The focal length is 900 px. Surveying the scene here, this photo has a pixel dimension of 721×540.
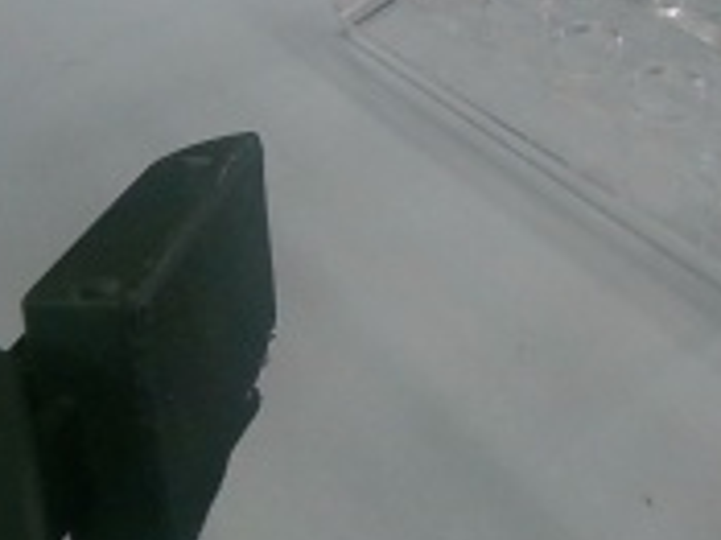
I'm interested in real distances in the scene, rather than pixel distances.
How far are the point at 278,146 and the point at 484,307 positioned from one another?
0.263 feet

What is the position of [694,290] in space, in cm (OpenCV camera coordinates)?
(7.8, 0.5, 20.2)

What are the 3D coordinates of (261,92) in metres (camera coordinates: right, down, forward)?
(-0.028, -0.053, 0.268)

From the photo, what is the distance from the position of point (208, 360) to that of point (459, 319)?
0.429 ft

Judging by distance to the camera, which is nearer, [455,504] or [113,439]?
[113,439]

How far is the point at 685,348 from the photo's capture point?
0.19 metres

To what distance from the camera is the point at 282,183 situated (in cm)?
24.5

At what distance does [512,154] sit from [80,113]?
0.428ft

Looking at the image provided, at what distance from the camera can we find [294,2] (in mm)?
292

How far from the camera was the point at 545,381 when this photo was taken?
0.643 feet

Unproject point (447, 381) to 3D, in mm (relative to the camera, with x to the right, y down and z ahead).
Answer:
(20, 25, 201)

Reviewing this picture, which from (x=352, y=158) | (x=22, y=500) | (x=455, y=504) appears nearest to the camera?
(x=22, y=500)

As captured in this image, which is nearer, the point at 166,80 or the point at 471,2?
the point at 471,2

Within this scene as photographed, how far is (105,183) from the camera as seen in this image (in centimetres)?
25.7

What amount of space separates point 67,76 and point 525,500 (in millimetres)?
194

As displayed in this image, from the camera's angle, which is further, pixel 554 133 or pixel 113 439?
pixel 554 133

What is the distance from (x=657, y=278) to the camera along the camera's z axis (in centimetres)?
20.6

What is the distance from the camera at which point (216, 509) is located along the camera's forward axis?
0.639ft

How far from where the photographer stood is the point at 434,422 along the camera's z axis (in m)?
0.20

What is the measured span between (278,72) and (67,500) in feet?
0.69

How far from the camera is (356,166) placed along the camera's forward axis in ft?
0.80

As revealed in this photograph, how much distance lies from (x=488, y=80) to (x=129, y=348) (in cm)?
18.0

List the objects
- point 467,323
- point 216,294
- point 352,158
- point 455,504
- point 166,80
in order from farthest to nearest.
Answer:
point 166,80 → point 352,158 → point 467,323 → point 455,504 → point 216,294
